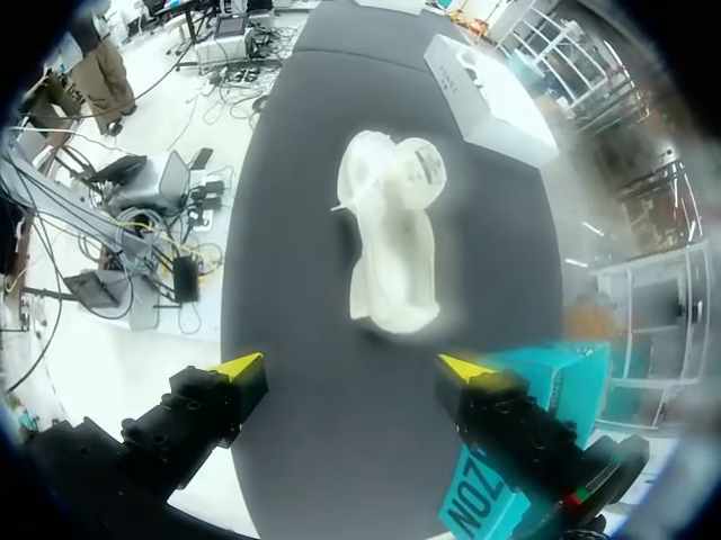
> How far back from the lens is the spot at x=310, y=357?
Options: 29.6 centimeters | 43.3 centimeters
29.6 centimeters
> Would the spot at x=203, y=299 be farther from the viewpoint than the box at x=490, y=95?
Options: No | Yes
Yes
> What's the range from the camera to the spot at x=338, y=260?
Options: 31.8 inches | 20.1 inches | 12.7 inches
12.7 inches
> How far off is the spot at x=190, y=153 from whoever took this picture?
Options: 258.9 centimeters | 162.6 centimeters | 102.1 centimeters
102.1 centimeters
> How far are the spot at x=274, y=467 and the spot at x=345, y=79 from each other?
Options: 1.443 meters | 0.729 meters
0.729 meters
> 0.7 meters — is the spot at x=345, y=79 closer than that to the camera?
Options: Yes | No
Yes
